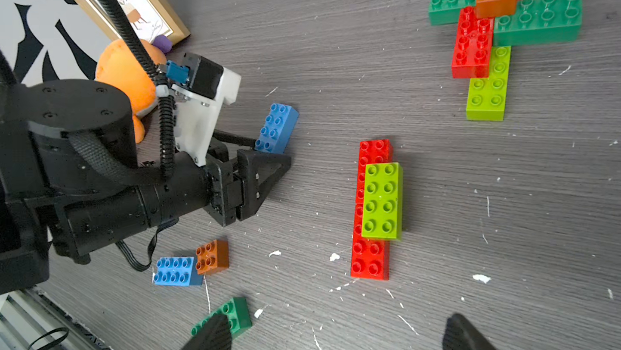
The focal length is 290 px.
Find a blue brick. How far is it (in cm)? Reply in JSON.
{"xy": [275, 133], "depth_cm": 36.8}
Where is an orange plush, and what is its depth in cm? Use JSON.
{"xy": [120, 70], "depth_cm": 47.4}
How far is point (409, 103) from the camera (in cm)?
32.2
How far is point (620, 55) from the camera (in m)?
0.25
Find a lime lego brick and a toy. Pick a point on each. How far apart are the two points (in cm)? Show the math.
Lime lego brick: pixel (487, 90), depth ≈ 27.0 cm
Toy: pixel (211, 255), depth ≈ 35.1 cm
Gap in the image plane ≈ 33.8 cm
Depth gap = 35.1 - 27.0 = 8.1 cm
Distance = √(gap in the image plane² + depth gap²) = √(33.8² + 8.1²) = 34.8 cm
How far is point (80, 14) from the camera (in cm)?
61.8
